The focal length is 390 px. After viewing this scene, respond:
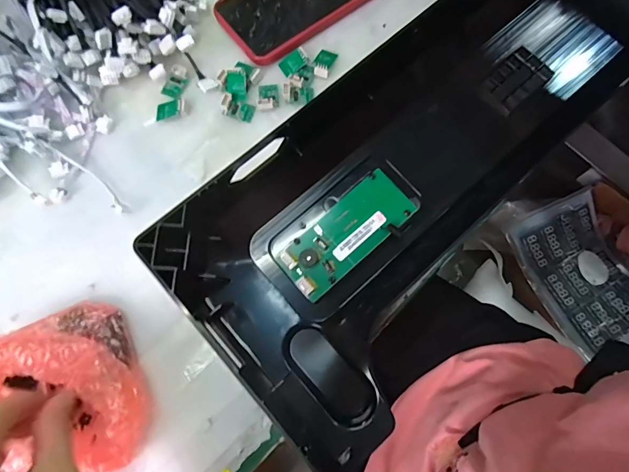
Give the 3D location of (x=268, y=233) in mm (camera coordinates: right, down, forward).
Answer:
(-35, -2, 318)

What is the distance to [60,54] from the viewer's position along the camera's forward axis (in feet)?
1.14

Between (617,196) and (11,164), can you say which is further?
(617,196)

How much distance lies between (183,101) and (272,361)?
0.763 ft

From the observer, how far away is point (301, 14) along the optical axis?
1.599 ft

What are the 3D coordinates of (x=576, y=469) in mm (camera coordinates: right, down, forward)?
(151, 134, 215)

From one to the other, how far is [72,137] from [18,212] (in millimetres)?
74

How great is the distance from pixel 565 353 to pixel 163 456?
1.352 feet

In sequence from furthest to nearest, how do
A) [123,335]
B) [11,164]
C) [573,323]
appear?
[573,323] > [11,164] > [123,335]

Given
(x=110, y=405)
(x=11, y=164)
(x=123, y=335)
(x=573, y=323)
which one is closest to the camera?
(x=110, y=405)

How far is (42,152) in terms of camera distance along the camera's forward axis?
34.2 cm

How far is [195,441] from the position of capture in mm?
280

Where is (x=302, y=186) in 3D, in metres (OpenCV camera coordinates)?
(-0.008, -0.042, 0.332)

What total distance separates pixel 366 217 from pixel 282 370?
0.426ft

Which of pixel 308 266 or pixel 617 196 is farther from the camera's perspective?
pixel 617 196

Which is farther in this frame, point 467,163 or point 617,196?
point 617,196

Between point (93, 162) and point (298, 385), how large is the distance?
250 mm

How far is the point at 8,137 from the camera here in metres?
0.35

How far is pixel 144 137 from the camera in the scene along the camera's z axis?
0.35m

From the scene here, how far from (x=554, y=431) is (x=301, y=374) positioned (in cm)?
18.1

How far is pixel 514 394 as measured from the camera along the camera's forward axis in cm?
36.5

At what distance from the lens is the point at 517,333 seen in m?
0.47

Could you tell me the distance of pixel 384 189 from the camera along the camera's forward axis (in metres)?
0.31
